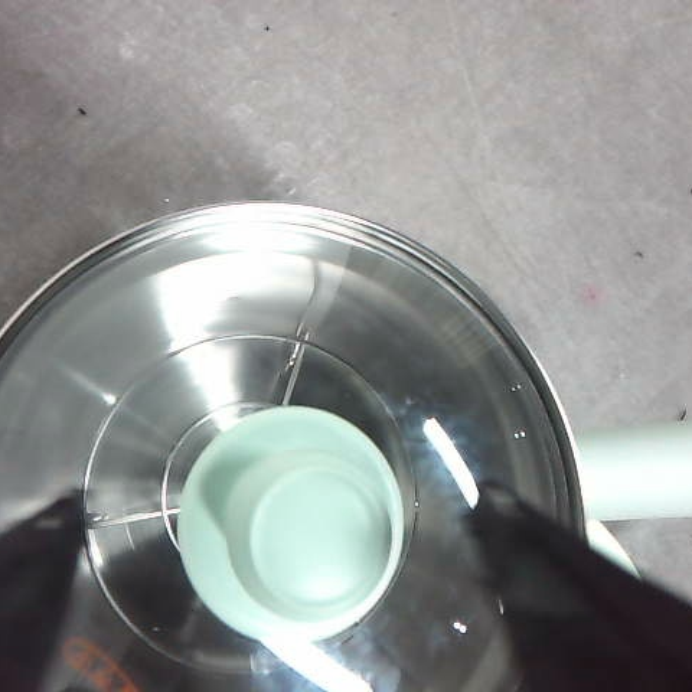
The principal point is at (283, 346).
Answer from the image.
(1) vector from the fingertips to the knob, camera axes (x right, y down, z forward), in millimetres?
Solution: (0, 2, -6)
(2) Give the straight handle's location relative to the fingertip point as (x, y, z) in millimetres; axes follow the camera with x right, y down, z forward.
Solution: (116, 8, 80)
